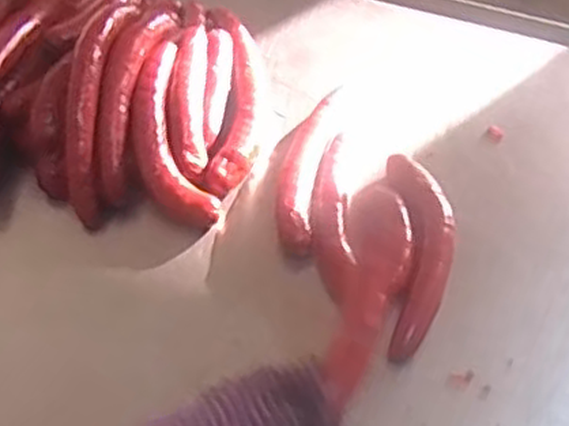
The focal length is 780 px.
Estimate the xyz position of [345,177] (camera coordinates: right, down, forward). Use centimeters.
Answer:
(7.0, -4.1, 90.2)

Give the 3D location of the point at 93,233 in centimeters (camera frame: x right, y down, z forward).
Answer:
(-22.4, 2.4, 93.6)

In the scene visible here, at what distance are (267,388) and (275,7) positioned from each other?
1266 mm

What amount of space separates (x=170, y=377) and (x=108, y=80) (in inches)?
13.79

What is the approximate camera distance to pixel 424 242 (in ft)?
2.806

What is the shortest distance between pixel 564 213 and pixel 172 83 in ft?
1.622

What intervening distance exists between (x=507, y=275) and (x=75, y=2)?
647mm

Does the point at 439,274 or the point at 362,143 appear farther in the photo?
the point at 362,143

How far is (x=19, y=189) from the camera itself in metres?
0.955

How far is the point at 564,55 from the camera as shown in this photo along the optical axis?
1064mm

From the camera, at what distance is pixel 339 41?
108.1 cm

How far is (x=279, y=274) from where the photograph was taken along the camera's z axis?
887 mm

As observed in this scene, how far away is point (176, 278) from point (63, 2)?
0.408m

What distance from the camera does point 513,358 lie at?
792mm

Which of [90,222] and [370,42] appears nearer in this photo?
[90,222]

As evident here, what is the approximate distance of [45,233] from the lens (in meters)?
0.948

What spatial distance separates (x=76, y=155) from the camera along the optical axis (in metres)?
0.931

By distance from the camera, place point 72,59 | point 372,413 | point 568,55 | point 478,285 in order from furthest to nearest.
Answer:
point 568,55 > point 72,59 > point 478,285 > point 372,413

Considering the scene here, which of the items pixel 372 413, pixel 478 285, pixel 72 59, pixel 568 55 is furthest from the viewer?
pixel 568 55

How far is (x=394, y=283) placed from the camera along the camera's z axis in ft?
2.736

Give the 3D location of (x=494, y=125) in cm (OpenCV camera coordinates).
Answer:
(26.9, -11.2, 98.4)

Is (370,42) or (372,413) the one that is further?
(370,42)

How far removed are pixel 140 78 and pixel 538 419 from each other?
1.943ft
